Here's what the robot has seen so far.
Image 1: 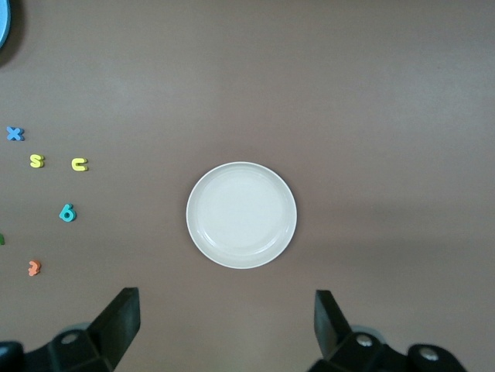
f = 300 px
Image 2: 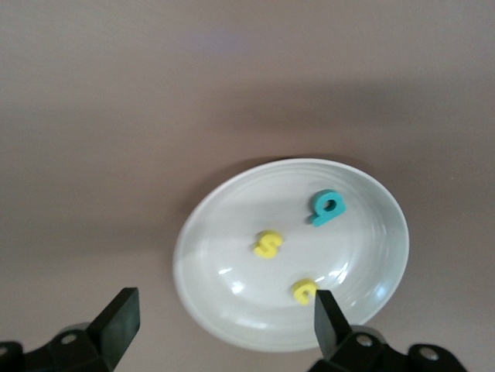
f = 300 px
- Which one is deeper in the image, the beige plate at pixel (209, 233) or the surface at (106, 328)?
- the beige plate at pixel (209, 233)
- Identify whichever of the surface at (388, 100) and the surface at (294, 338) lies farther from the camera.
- the surface at (294, 338)
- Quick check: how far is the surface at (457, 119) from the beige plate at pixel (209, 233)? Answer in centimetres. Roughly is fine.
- 22 cm
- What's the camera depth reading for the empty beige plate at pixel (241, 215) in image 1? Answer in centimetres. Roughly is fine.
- 56 cm
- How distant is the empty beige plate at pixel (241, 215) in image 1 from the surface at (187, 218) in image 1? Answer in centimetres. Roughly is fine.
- 10 cm
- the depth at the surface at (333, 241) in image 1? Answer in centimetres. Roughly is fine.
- 56 cm
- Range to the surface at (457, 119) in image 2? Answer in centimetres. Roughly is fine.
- 23 cm
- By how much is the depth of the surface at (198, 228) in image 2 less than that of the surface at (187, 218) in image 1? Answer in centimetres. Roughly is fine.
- 30 cm
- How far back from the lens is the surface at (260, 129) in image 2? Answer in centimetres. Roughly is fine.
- 23 cm
